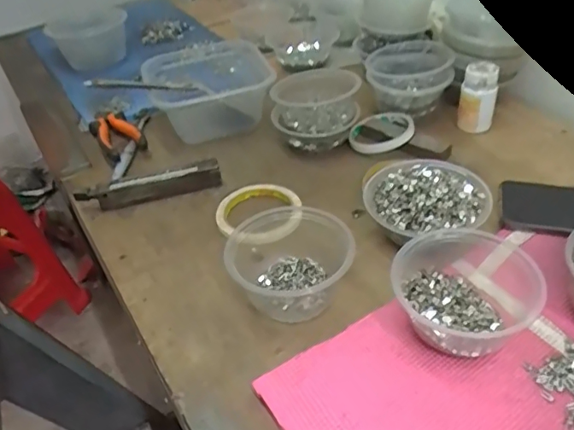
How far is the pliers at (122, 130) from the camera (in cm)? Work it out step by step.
Edge pixels: (91, 122), (115, 165)
Real size across the view ~ 6.9 cm
Apparent size = sqrt((115 - 91)**2 + (165 - 122)**2) = 49 px
Focal length ~ 520 px
Distance = focal length * real size / apparent size = 520 * 6.9 / 49 = 73.2 cm
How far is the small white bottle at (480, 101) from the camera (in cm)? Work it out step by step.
Edge pixels: (485, 60), (470, 133)
Real size across the view ~ 9.7 cm
Apparent size = sqrt((485 - 470)**2 + (133 - 60)**2) = 75 px
Distance = focal length * real size / apparent size = 520 * 9.7 / 75 = 67.3 cm
